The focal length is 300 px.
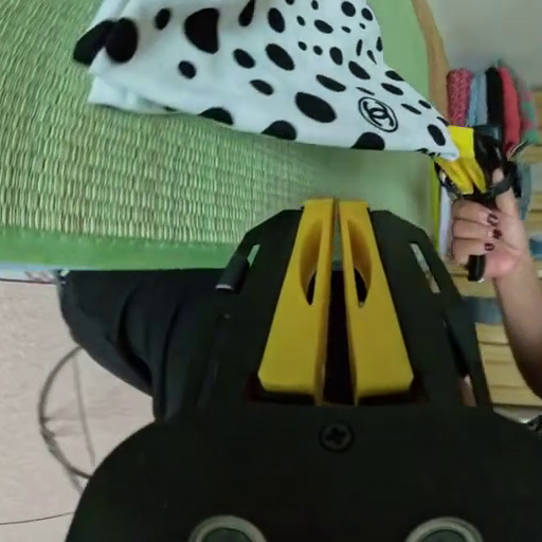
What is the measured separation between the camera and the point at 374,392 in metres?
0.064

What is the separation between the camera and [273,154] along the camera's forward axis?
0.191 meters

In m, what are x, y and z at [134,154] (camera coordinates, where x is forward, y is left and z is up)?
(0.122, 0.063, 0.049)

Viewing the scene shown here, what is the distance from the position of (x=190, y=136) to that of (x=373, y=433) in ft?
0.479

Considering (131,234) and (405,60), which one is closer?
(131,234)

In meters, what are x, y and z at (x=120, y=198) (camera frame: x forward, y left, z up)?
(0.121, 0.067, 0.028)

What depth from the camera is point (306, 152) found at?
0.220m

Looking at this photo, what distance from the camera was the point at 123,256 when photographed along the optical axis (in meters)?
0.126

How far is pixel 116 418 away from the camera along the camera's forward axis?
2.149ft

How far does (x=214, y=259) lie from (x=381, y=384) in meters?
0.119

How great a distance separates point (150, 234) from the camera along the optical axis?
13.5 cm

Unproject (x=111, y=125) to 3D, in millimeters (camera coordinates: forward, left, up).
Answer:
(111, 72, 58)

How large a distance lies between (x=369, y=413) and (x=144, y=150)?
13.2 cm

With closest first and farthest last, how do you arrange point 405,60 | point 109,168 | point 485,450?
1. point 485,450
2. point 109,168
3. point 405,60

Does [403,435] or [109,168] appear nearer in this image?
[403,435]

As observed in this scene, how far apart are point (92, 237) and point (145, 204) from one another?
2.9 centimetres

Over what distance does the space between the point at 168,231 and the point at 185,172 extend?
31mm

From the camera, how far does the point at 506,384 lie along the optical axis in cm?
139.1

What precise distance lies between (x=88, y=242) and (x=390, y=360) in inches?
4.64

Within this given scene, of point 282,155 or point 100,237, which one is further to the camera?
point 282,155

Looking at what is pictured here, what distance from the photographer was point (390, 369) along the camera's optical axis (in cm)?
6.5

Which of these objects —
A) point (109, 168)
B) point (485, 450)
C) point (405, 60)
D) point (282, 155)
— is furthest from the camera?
point (405, 60)

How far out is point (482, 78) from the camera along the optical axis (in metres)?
1.000
